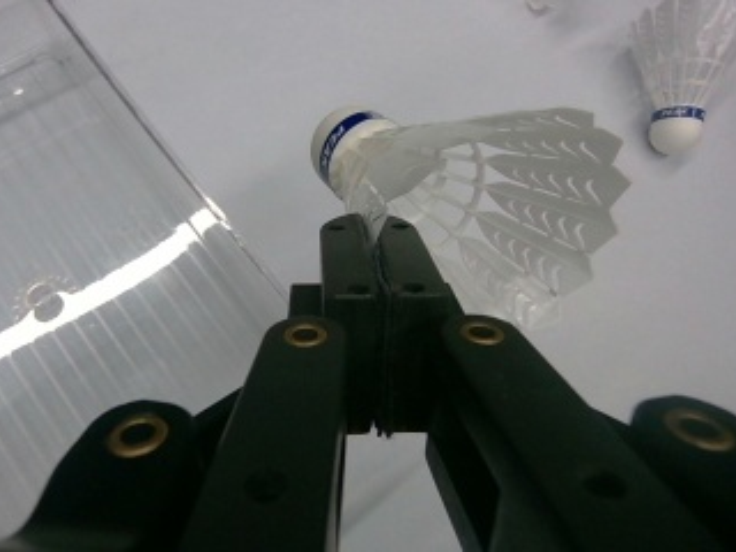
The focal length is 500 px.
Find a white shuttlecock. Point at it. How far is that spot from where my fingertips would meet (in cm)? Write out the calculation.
Where the fingertips would meet: pixel (351, 254), depth ≈ 10.8 cm
White shuttlecock: pixel (688, 35), depth ≈ 27.5 cm
Ahead = object depth − fingertip depth = 27.5 − 10.8 = 16.7 cm
Right of the fingertips ≈ 19.5 cm
Down from the fingertips ≈ -12.9 cm
Total distance = √(ahead² + right² + down²) = √(16.7² + 19.5² + (-12.9)²) = 28.7 cm
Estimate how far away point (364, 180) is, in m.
0.14
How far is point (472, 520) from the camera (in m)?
0.07
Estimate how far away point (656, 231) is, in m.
0.28
